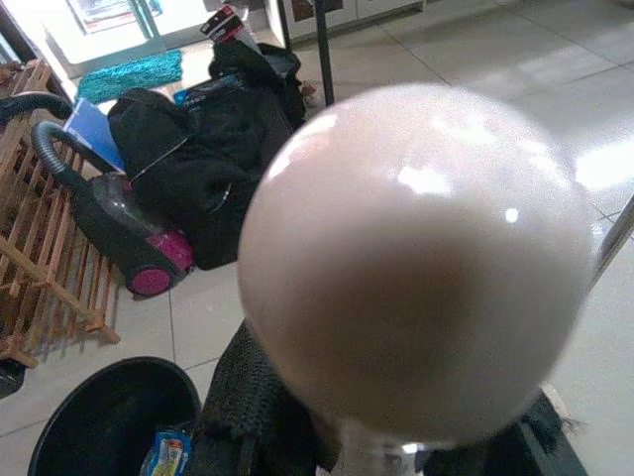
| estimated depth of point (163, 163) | 867 mm. |
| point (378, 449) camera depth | 62 mm. |
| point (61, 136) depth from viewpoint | 878 mm. |
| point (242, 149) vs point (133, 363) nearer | Point (133, 363). |
